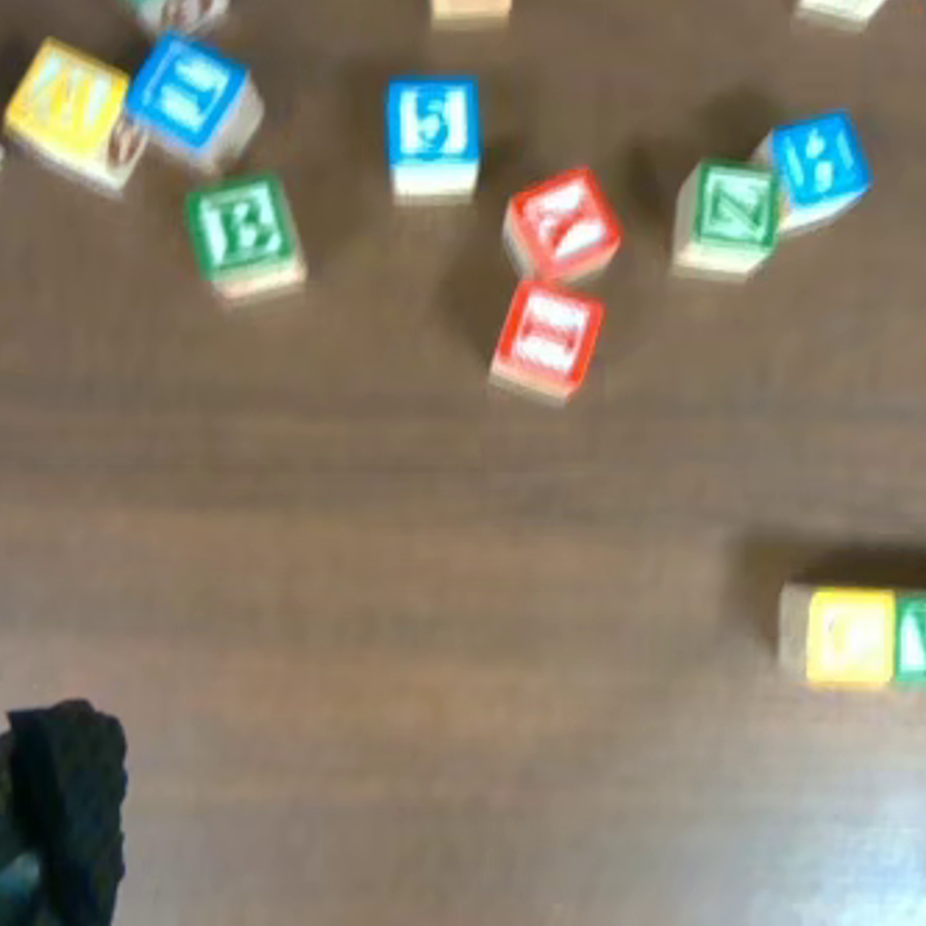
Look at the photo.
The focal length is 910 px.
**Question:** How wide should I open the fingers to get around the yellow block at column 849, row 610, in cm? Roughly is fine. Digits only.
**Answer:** 3

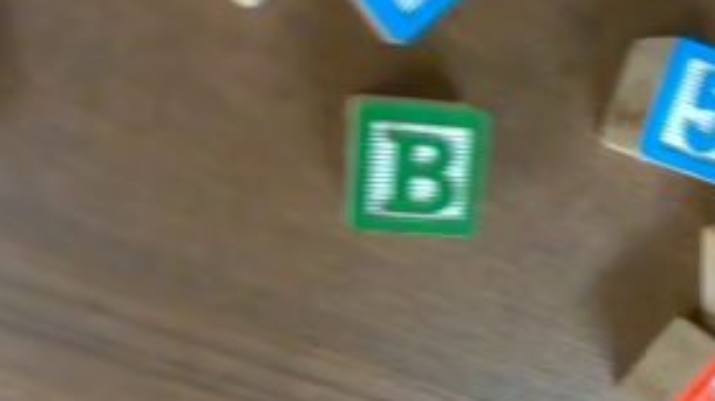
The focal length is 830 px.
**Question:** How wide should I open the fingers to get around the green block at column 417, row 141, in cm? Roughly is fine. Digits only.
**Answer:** 3

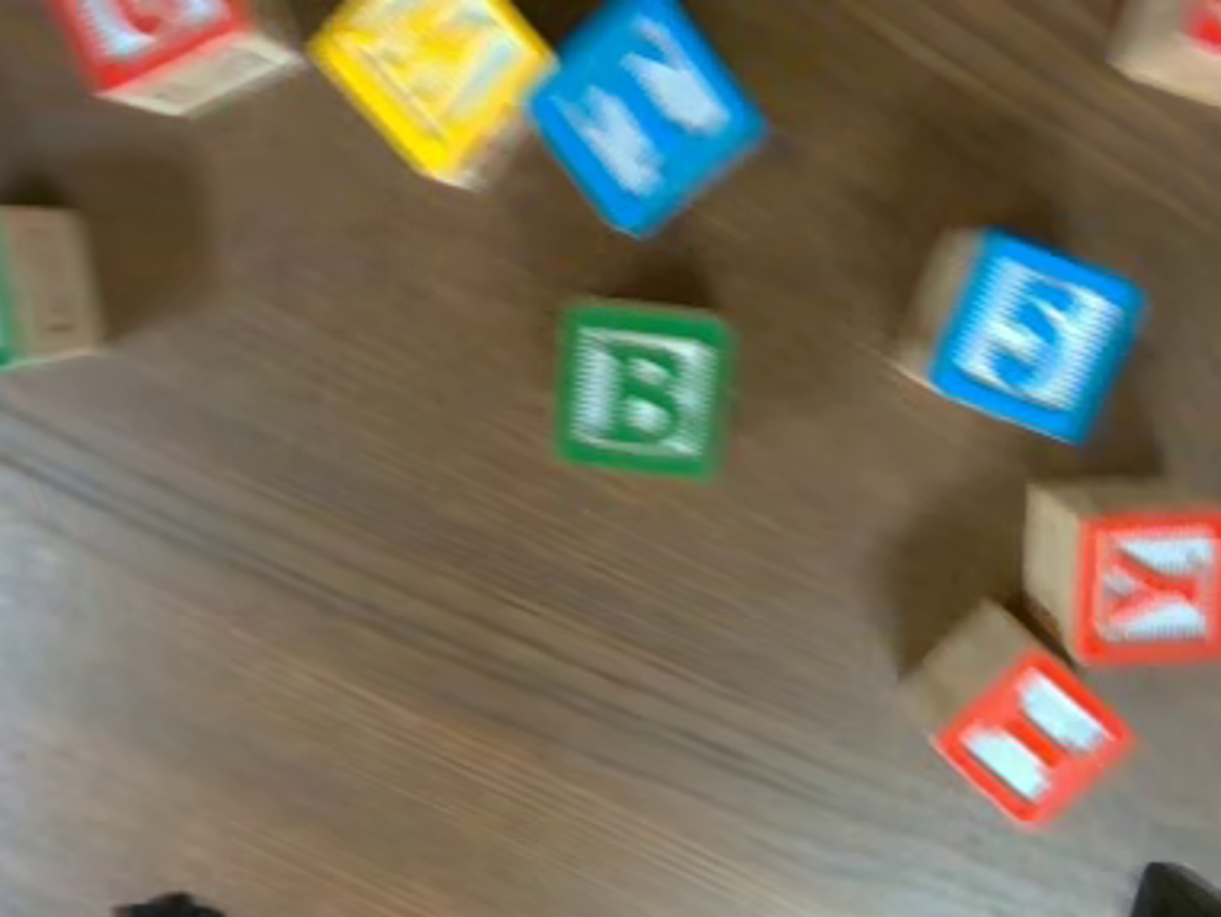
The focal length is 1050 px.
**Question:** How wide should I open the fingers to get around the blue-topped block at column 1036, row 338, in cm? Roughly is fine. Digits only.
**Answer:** 3

